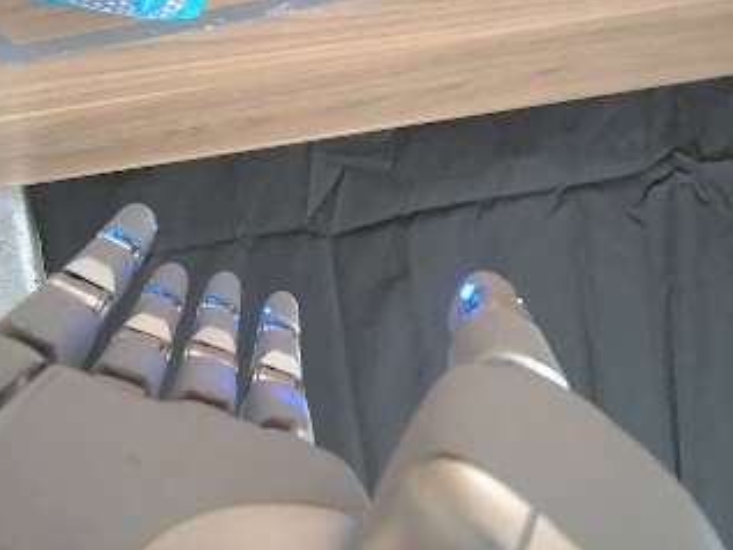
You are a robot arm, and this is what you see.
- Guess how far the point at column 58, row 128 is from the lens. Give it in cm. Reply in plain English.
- Looking through the camera, the point at column 58, row 128 is about 38.2 cm away.
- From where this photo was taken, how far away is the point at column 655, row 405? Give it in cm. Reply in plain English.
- The image puts the point at column 655, row 405 at a depth of 67.1 cm.
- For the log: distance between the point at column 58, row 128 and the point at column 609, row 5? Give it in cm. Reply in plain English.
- The estimated distance from the point at column 609, row 5 to the point at column 58, row 128 is 40.4 cm.
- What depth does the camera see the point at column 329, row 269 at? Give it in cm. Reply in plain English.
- The distance between the lens and the point at column 329, row 269 is 62.9 cm.
